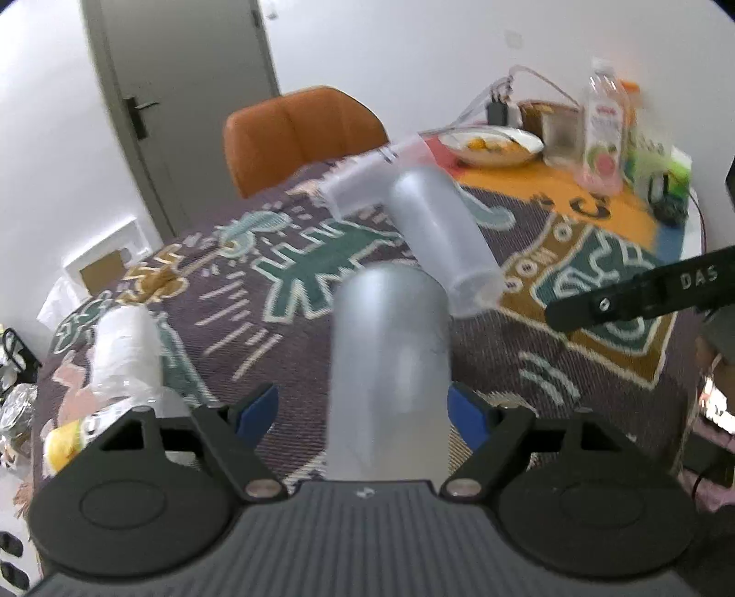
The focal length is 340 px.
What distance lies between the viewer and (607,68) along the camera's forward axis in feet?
1.026

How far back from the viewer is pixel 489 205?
384mm

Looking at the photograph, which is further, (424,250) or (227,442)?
(424,250)

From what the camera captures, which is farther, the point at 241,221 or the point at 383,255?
the point at 241,221

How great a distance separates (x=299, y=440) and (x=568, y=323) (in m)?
0.183

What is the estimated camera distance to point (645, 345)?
8.38 inches

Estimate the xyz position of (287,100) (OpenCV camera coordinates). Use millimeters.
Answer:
(-213, -569, 800)

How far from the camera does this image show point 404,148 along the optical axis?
40.8cm

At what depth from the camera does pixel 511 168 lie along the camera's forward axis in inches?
20.86

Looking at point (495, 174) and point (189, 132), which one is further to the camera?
point (189, 132)

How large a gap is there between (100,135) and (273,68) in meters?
0.944

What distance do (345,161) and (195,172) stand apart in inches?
48.24

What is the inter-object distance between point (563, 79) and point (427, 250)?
0.755 meters

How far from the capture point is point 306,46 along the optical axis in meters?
1.177

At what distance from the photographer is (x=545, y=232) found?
342 millimetres

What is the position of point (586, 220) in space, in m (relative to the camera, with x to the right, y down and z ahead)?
(0.299, -0.117, 0.380)

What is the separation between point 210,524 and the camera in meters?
0.046

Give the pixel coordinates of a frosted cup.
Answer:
(390, 367)
